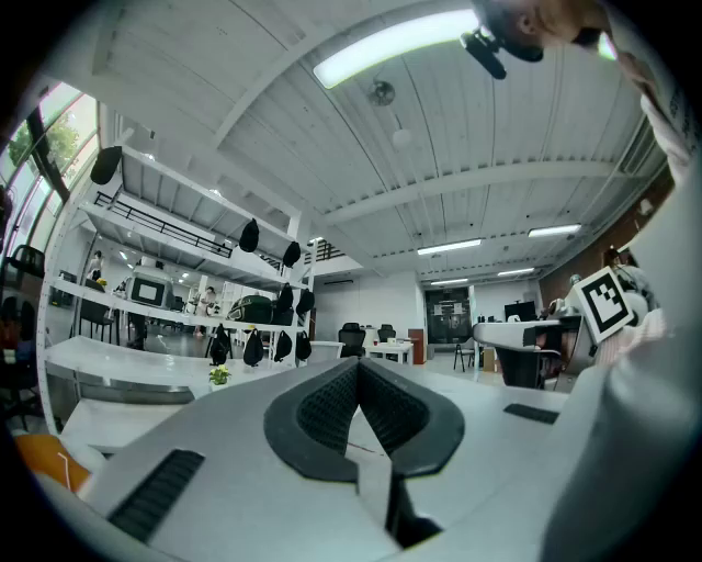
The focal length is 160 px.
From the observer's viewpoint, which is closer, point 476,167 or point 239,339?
point 476,167

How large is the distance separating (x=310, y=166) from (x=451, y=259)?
420.1 centimetres

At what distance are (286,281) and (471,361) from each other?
473.0cm

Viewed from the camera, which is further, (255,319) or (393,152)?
(393,152)

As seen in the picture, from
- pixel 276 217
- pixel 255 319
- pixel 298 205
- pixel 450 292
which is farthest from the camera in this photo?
pixel 450 292

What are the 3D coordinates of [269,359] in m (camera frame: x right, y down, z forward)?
(-0.995, 0.953, 1.724)

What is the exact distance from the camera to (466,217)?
252.6cm

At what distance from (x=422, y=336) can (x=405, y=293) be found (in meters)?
1.352

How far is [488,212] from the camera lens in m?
2.271

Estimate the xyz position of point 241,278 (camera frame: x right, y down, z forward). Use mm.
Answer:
(-1111, -8, 1469)

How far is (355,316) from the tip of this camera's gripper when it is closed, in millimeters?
5150

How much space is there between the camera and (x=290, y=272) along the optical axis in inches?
79.43

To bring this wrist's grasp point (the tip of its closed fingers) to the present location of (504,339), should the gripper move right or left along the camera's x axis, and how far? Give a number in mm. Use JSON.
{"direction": "right", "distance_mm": 167}

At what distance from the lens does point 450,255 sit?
400.2 centimetres

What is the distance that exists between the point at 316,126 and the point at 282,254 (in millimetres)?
1479

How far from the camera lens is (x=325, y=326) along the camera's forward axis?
5.357 meters

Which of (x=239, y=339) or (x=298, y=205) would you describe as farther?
(x=239, y=339)

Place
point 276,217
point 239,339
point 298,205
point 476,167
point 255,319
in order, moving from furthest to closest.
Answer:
point 239,339, point 276,217, point 298,205, point 476,167, point 255,319

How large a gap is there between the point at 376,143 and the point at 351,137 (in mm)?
279

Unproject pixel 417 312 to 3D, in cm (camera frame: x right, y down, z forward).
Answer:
(187.2, 97.7, 462.8)

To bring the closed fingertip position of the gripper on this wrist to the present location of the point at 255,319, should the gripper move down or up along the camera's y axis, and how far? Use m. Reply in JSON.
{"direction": "down", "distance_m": 0.296}

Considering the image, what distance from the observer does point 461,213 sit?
2.437 m

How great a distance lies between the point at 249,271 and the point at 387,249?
336.9cm

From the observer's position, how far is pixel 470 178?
63.20 inches

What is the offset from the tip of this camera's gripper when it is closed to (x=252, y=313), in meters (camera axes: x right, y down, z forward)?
(-0.857, 0.237, 1.149)

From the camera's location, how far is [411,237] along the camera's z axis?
3316mm

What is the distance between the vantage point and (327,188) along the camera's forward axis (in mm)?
2193
